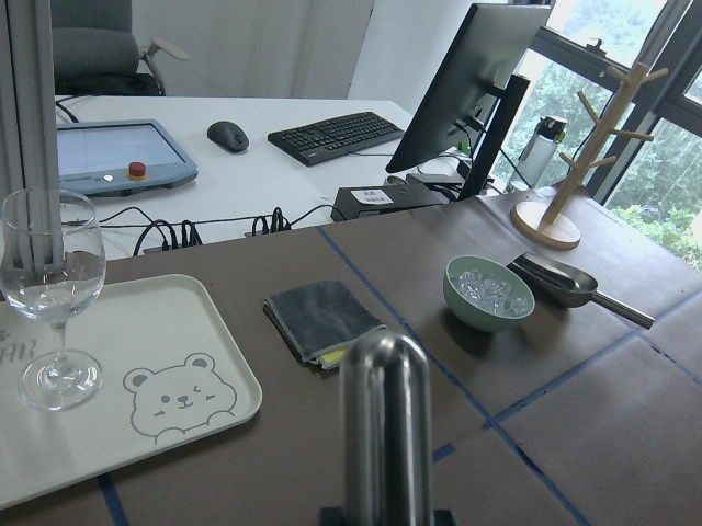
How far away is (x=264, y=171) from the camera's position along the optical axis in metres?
1.132

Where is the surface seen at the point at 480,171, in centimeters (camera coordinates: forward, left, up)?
(114.0, -28.9, 21.1)

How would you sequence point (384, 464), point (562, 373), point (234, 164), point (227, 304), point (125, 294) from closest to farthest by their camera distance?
point (384, 464) → point (125, 294) → point (227, 304) → point (562, 373) → point (234, 164)

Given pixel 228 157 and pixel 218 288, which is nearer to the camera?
pixel 218 288

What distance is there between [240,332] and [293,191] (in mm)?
548

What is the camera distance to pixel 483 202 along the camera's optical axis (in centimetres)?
108.1

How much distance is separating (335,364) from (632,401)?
1.419 ft

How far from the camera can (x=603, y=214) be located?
48.20 inches

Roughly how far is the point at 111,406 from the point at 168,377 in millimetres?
60

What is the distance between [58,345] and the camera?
0.468 m

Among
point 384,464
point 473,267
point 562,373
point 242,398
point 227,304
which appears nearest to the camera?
point 384,464

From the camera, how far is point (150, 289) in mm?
612

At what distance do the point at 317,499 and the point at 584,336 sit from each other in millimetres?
523

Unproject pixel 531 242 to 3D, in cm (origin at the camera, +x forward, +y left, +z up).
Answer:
(99.8, -35.2, 4.6)

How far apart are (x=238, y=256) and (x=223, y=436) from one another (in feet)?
0.931

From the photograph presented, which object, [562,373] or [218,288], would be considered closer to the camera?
[218,288]

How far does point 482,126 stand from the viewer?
3.789 feet

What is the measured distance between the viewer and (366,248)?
0.821m

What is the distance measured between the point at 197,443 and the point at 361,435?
417mm

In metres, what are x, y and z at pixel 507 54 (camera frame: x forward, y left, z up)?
(1.079, -0.330, 0.449)

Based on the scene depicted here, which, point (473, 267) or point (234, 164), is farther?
point (234, 164)

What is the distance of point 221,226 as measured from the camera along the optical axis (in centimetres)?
92.3

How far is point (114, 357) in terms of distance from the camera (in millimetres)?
526
